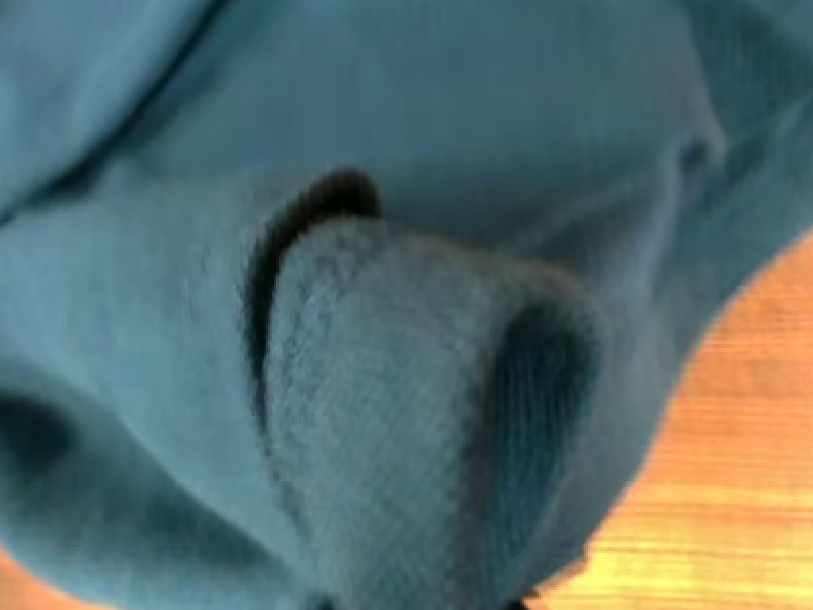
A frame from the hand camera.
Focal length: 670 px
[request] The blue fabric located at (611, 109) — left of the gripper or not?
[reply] no
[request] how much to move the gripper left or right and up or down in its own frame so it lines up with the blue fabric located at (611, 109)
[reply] 4.8 centimeters to the right, 4.9 centimeters up
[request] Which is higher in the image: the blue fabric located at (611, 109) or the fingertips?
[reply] the blue fabric located at (611, 109)
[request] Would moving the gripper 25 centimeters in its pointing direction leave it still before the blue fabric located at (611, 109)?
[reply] no
